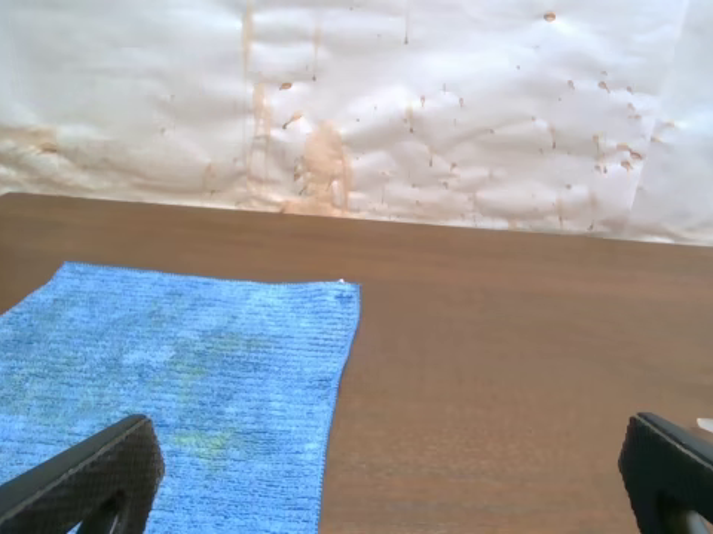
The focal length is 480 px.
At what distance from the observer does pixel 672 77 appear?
526 millimetres

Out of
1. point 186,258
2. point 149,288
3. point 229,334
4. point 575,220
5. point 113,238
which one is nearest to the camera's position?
point 229,334

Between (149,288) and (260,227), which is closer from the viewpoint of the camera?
(149,288)

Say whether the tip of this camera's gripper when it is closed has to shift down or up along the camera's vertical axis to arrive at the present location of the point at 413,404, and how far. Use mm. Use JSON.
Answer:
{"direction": "down", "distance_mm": 63}

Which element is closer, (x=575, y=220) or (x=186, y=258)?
(x=186, y=258)

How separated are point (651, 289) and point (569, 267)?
0.281 feet

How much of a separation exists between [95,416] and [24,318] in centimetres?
15.0

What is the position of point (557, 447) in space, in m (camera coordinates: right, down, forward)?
(0.134, 0.120, 0.313)

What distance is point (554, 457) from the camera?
12.03 inches

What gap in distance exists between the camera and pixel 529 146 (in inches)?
22.60

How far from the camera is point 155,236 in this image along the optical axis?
0.561 meters

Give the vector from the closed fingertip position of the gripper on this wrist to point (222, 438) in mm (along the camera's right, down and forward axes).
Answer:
(-90, 73, 213)

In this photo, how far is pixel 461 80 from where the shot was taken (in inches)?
21.70

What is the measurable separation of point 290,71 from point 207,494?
459 mm

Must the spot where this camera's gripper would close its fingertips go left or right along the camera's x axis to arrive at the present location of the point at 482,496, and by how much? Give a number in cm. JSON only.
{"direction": "right", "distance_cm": 7.0}

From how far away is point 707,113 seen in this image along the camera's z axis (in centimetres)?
53.8

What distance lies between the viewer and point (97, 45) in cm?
57.2

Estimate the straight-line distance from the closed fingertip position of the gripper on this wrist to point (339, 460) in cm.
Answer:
22.1

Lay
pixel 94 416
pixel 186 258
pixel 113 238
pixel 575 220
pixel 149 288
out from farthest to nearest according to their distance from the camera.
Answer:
pixel 575 220, pixel 113 238, pixel 186 258, pixel 149 288, pixel 94 416

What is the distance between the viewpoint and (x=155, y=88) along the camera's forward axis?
23.09 inches

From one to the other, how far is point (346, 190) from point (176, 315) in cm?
28.2

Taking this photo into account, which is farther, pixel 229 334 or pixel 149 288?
pixel 149 288

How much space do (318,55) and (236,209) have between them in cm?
22.2

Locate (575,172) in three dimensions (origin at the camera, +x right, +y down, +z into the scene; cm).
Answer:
(27.1, -11.6, 58.1)

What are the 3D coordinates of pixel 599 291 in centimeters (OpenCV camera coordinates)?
(25.5, 2.6, 49.2)

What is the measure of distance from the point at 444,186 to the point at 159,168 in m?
0.367

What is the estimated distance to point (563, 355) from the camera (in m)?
0.398
